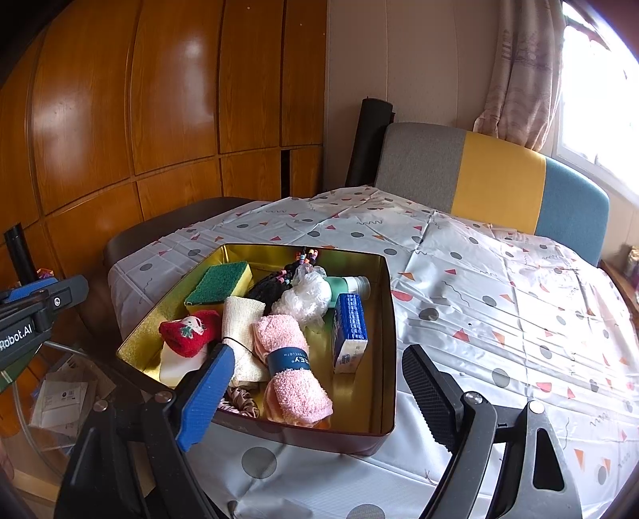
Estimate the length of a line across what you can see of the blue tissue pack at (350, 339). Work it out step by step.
Actual size: about 8.6 cm
Edge pixels: (349, 293), (351, 372)
Size in pixels = sqrt((351 - 349)^2 + (372 - 293)^2) = 79 px
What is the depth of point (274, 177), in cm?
121.2
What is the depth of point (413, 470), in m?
0.153
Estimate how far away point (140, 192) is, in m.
0.683
